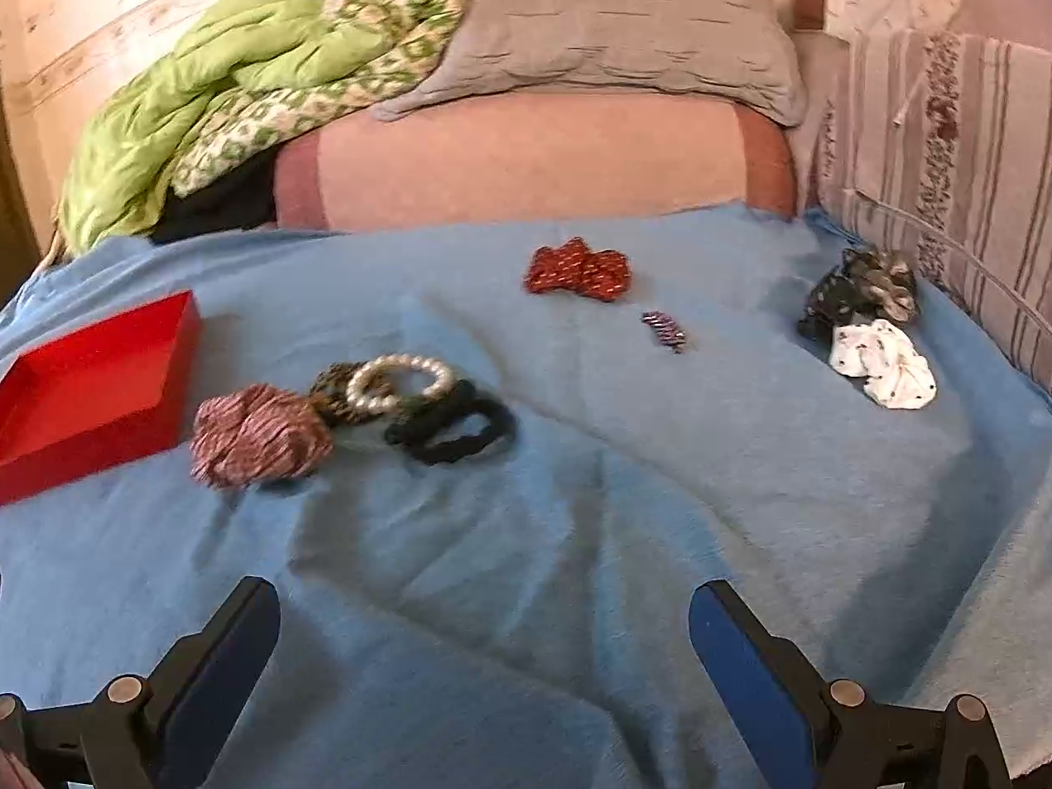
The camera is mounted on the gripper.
Teleop here, how wide is the black scrunchie at (412, 431) so I can set the jaws?
59 millimetres
Report the point-to-point distance between the red tray at (90, 401) and the black scrunchie at (412, 431).
321 millimetres
